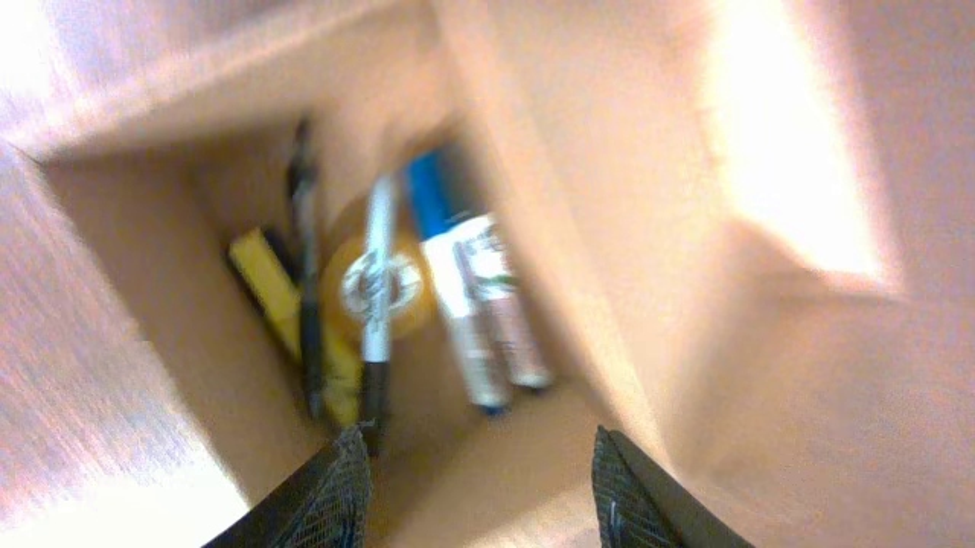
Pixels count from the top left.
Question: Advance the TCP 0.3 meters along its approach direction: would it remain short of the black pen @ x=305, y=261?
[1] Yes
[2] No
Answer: [2] No

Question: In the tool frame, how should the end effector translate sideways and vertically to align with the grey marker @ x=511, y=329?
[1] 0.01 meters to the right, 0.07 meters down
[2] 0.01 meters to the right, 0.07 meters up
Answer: [1] 0.01 meters to the right, 0.07 meters down

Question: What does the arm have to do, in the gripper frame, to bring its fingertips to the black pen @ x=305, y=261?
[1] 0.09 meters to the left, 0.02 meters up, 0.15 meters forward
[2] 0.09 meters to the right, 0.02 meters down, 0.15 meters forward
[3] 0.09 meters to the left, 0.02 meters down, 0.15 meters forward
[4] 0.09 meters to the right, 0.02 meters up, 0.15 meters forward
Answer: [3] 0.09 meters to the left, 0.02 meters down, 0.15 meters forward

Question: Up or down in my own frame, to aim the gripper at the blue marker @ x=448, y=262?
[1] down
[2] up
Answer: [1] down

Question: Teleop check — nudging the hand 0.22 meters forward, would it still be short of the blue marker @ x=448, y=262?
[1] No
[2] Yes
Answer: [1] No

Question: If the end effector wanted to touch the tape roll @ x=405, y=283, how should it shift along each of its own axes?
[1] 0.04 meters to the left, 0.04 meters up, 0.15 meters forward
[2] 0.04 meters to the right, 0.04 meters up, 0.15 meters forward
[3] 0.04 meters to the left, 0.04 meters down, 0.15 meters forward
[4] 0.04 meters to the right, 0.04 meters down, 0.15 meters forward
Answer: [3] 0.04 meters to the left, 0.04 meters down, 0.15 meters forward

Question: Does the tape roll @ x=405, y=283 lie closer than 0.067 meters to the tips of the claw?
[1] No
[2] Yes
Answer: [1] No

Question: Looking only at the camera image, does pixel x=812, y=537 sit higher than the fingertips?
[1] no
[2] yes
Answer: [1] no

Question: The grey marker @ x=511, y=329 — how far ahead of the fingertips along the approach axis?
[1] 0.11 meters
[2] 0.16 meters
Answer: [2] 0.16 meters

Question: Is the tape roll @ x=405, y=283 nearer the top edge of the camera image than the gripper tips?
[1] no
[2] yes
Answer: [2] yes

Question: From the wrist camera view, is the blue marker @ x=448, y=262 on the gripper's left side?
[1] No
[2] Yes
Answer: [2] Yes

